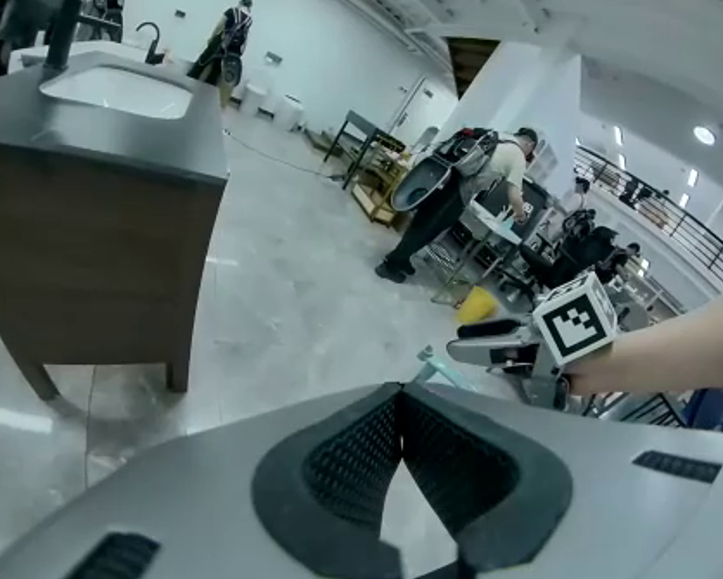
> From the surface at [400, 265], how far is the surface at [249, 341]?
The direct distance between the surface at [400, 265] and the surface at [249, 341] works out to 48.6 in.
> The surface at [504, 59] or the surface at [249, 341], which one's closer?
For the surface at [249, 341] versus the surface at [504, 59], closer to the camera is the surface at [249, 341].
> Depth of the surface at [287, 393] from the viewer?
The distance between the lens and the surface at [287, 393] is 37.6 in.
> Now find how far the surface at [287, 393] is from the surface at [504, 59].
As the crow flies, the surface at [504, 59] to the surface at [287, 393] is 142.7 in.
